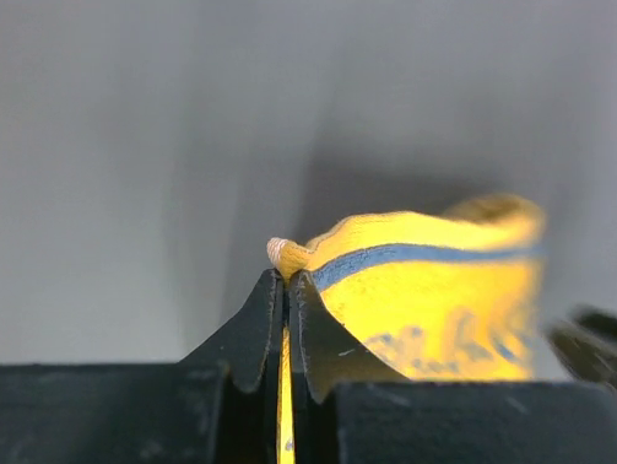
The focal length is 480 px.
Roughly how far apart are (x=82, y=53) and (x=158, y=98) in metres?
0.033

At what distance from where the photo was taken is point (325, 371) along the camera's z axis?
0.251ft

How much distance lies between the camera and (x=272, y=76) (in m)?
0.205

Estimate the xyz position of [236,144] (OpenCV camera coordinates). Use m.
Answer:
(-0.032, -0.039, 0.210)

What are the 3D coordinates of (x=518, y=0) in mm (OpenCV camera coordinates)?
(98, -109, 225)

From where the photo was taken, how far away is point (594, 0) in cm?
23.7

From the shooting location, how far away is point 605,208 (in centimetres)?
28.3

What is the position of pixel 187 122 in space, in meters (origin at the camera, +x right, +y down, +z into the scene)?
(-0.052, -0.047, 0.200)

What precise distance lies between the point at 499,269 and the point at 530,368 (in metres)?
0.081

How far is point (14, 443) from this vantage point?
0.099ft

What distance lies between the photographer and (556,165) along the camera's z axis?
0.263 metres

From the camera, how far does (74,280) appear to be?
20.8 centimetres

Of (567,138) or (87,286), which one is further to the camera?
(567,138)

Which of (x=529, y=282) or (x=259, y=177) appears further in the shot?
(x=529, y=282)

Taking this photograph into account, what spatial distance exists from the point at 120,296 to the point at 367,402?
205 mm

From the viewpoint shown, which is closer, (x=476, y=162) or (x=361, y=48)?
(x=361, y=48)

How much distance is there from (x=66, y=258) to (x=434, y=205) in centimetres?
17.8

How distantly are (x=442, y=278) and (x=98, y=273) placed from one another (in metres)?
0.161

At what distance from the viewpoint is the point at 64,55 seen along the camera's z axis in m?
0.179

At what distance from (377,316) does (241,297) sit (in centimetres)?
6.6

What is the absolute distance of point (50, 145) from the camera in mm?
188

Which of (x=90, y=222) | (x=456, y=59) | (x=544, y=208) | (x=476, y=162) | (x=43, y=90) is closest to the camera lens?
(x=43, y=90)

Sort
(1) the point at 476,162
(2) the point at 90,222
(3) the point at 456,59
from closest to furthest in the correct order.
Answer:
(2) the point at 90,222 → (3) the point at 456,59 → (1) the point at 476,162
